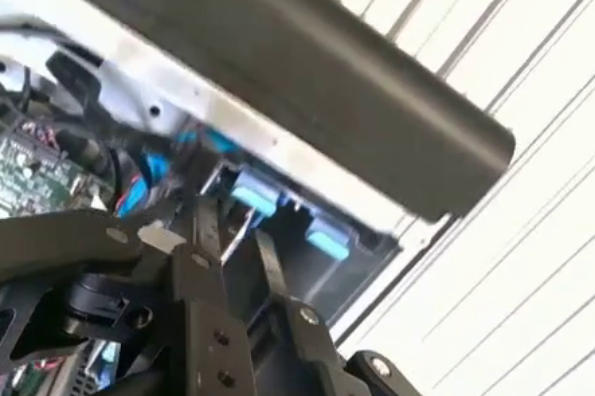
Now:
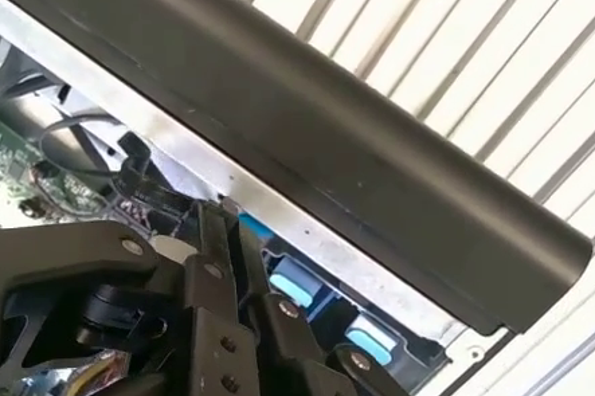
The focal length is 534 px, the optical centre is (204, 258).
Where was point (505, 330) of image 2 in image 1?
[448, 216]
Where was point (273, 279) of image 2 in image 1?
[237, 194]
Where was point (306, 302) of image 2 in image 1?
[270, 211]
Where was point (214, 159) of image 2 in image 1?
[179, 74]
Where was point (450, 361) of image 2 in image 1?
[401, 250]
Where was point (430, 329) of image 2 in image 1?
[384, 224]
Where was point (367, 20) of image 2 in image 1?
out of view
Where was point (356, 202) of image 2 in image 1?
[323, 111]
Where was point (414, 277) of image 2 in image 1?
[373, 178]
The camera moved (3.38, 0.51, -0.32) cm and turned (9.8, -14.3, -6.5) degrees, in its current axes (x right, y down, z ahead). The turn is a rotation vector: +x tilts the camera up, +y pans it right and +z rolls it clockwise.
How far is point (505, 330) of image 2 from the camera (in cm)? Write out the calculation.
Match in image 1: (448, 216)
Lens distortion: small
Without the rotation = (448, 216) rotated by (-9.8, 14.3, 6.5) degrees = (635, 350)
Parallax in x = 635 − 505 = 130 px
Pixels from centre = 635 − 204 = 431 px
Depth = (focal length × move right − pixels from centre × move ahead) ÷ parallax = (534 × 3.38 − 431 × (-0.32)) ÷ 130 = (1804.92 − (-137.92)) ÷ 130 = 1942.84 ÷ 130 = 14.9 cm
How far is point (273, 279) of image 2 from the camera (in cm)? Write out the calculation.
Match in image 1: (237, 194)
Lens distortion: small
Without the rotation = (237, 194) rotated by (-9.8, 14.3, 6.5) degrees = (377, 297)
Parallax in x = 377 − 273 = 104 px
Pixels from centre = 377 − 204 = 173 px
Depth = (focal length × move right − pixels from centre × move ahead) ÷ parallax = (534 × 3.38 − 173 × (-0.32)) ÷ 104 = (1804.92 − (-55.36)) ÷ 104 = 1860.28 ÷ 104 = 17.9 cm
